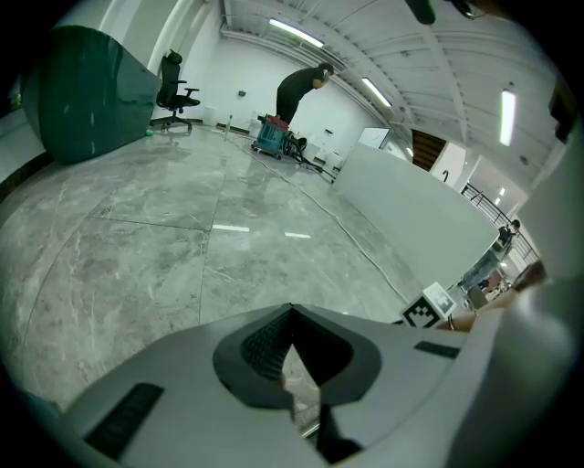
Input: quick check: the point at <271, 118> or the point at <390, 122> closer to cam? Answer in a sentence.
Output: Looking at the point at <271, 118> and the point at <390, 122>, what sits nearer the lens is the point at <271, 118>.
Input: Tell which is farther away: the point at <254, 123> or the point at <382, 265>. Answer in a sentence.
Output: Out of the point at <254, 123> and the point at <382, 265>, the one further from the camera is the point at <254, 123>.
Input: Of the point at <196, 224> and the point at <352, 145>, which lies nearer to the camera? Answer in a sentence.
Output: Of the point at <352, 145> and the point at <196, 224>, the one nearer the lens is the point at <196, 224>.
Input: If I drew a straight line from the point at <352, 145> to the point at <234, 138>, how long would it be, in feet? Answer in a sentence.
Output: The estimated distance from the point at <234, 138> to the point at <352, 145> is 15.2 ft.
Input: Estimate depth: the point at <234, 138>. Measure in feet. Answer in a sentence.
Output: From where the picture was taken, the point at <234, 138> is about 6.1 ft away.
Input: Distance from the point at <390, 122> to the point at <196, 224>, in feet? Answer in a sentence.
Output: The distance from the point at <196, 224> to the point at <390, 122> is 21.7 ft.
